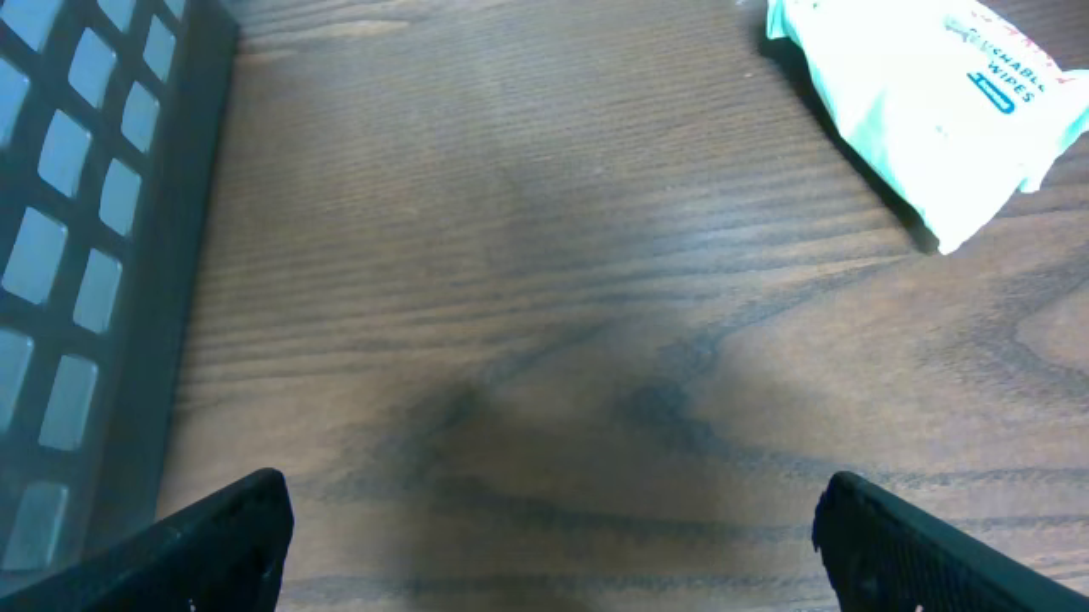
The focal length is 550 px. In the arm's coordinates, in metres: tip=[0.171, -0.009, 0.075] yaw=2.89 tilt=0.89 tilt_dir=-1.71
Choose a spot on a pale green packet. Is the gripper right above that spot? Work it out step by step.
Pale green packet: pixel (958, 109)
Spot straight below the gripper: (583, 525)
Gap right in the image ~ 0.130 m
Gap up in the image ~ 0.127 m
Image right, in the arm's axes = (cos(yaw), sin(yaw)) = (cos(2.89), sin(2.89)) = (-0.969, 0.249)
Image up, in the arm's axes = (-sin(yaw), cos(yaw)) = (-0.249, -0.969)
Move = gap right * image right + gap up * image up = 0.130 * (-0.969, 0.249) + 0.127 * (-0.249, -0.969) = (-0.158, -0.091) m
New position = tip + move = (0.171, -0.009) + (-0.158, -0.091) = (0.013, -0.100) m
Length of the move = sqrt((-0.158)**2 + (-0.091)**2) = 0.182 m
Lined up (within 0.02 m)? 0.182 >= 0.02, so no
